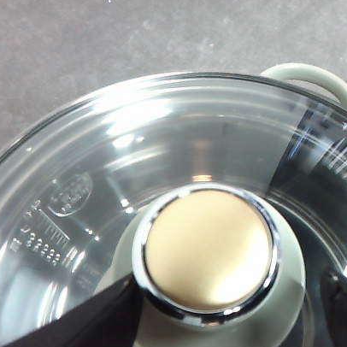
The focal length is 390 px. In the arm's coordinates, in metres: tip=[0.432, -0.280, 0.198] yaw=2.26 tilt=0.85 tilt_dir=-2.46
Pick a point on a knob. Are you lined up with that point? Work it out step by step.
Knob: at (209, 248)
Going straight down, the gripper lands at: (231, 281)
Offset right in the picture ≈ -0.007 m
Offset up in the picture ≈ 0.006 m
Picture right, in the arm's axes = (cos(yaw), sin(yaw)) = (cos(2.26), sin(2.26)) = (-0.636, 0.772)
Picture up, in the arm's axes = (-sin(yaw), cos(yaw)) = (-0.772, -0.636)
Move = offset right × picture right + offset up × picture up = -0.007 × (-0.636, 0.772) + 0.006 × (-0.772, -0.636) = (0.000, -0.009) m
Target = tip + move = (0.432, -0.280) + (0.000, -0.009) = (0.432, -0.289) m
Length of the move = √(0.000² + (-0.009)²) = 0.009 m
Lined up (within 0.02 m)? 0.009 < 0.02, so yes
